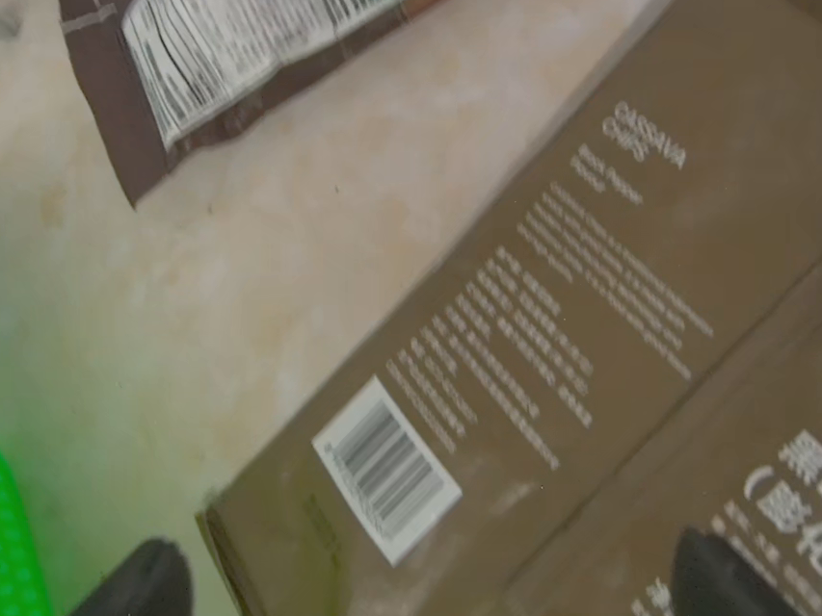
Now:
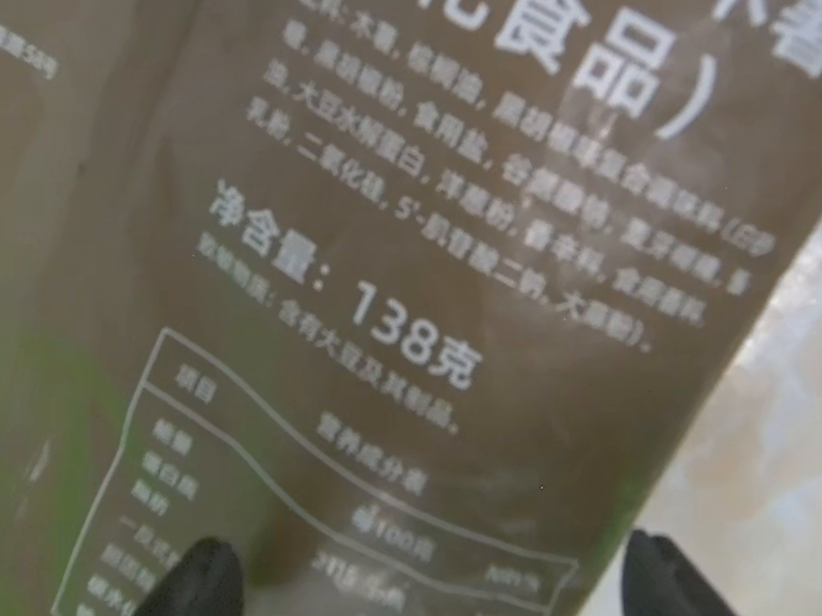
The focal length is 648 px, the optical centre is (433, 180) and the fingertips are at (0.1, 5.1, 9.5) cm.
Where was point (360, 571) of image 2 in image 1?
out of view
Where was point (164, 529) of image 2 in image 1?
out of view
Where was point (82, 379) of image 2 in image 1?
out of view
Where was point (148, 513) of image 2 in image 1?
out of view
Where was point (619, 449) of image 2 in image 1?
out of view
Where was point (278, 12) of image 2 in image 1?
[709, 508]
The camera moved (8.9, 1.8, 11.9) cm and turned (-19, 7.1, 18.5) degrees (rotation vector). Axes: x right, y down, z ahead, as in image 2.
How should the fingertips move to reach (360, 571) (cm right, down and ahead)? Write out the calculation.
Match in image 1: out of view, so can't triangulate
Estimated depth ~ 9.2 cm
Right of the camera ~ -1.0 cm
Down from the camera ~ 5.2 cm
From the fingertips = (right, down, depth) - fingertips = (-1.0, 5.2, 9.2) - (0.1, 5.1, 9.5) = (-1.1, 0.1, -0.3) cm
If I closed now, would that point be between the fingertips? yes
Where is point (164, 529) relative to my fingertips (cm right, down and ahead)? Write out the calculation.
Match in image 1: out of view, so can't triangulate
Estimated depth ~ 10.2 cm
Right of the camera ~ -4.2 cm
Down from the camera ~ 5.1 cm
From the fingertips = (right, down, depth) - fingertips = (-4.2, 5.1, 10.2) - (0.1, 5.1, 9.5) = (-4.3, 0.0, 0.7) cm
If I closed now, would that point be between the fingertips? maybe
